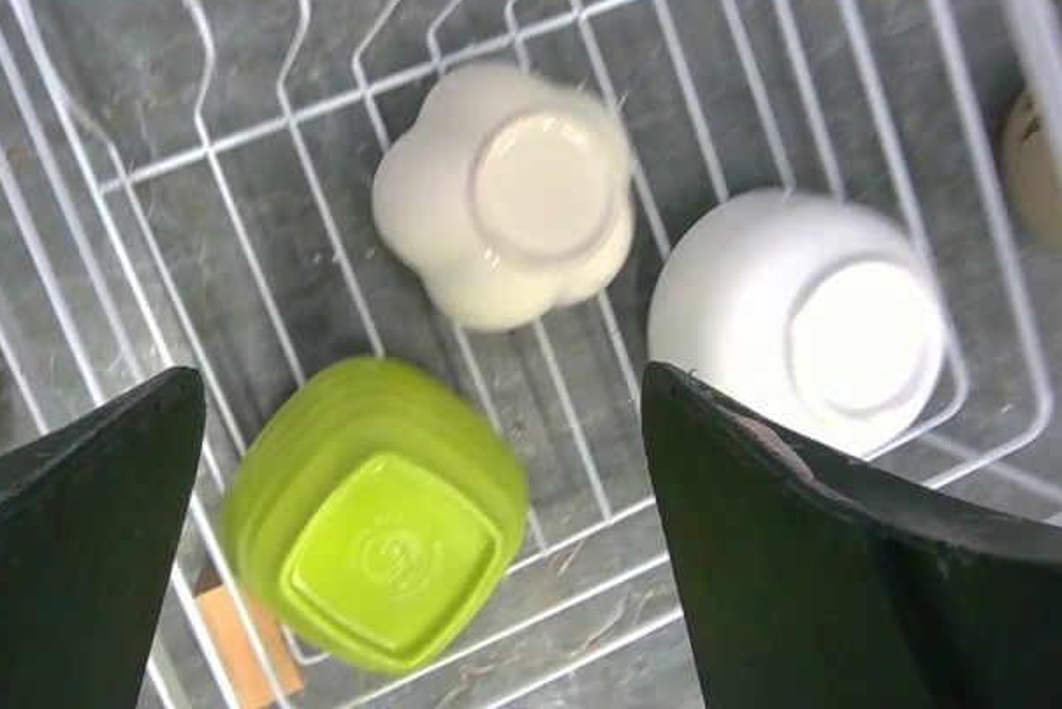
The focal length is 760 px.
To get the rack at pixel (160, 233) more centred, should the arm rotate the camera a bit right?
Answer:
no
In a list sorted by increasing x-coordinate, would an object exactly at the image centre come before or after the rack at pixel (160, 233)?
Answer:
after
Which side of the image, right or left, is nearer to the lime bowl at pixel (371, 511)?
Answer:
left
